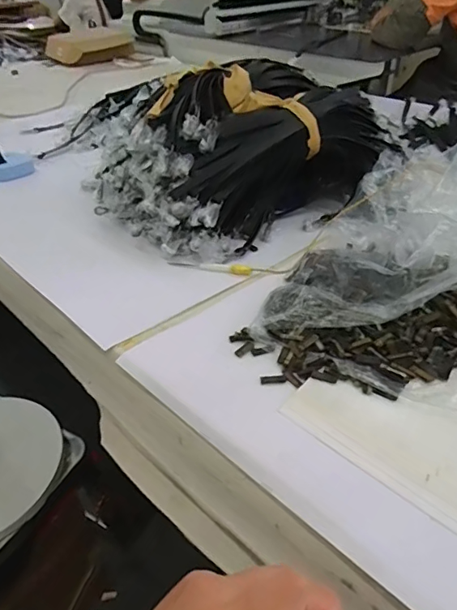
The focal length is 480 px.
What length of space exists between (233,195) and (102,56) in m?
1.610

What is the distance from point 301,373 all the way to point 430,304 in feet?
0.613

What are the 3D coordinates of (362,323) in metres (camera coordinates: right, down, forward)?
(0.163, 0.022, 0.580)

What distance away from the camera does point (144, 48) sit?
2047 mm

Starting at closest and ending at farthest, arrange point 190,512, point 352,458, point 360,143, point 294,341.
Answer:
point 352,458 < point 190,512 < point 294,341 < point 360,143

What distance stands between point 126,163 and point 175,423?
1.594 ft

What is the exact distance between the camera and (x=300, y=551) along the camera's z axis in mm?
416

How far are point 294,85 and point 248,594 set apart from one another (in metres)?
0.903

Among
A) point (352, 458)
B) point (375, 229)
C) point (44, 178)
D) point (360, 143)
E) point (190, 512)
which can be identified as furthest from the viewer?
point (44, 178)

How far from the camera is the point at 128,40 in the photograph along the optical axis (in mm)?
2053

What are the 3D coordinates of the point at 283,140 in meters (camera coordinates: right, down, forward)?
(0.089, -0.268, 0.778)

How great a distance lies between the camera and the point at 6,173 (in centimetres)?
106.3

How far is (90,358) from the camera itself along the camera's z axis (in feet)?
2.040

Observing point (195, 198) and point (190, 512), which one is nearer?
point (190, 512)

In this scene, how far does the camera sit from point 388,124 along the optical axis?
90.1 cm

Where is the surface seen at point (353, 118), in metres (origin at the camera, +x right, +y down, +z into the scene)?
(0.223, -0.333, 0.851)

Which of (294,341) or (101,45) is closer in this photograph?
(294,341)

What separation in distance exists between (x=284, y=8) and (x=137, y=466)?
196.0 centimetres

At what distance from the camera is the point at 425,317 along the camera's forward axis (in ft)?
1.906

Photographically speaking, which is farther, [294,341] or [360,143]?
[360,143]

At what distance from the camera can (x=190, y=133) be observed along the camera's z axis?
763 mm

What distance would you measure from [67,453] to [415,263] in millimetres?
617

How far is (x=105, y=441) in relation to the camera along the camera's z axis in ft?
2.044
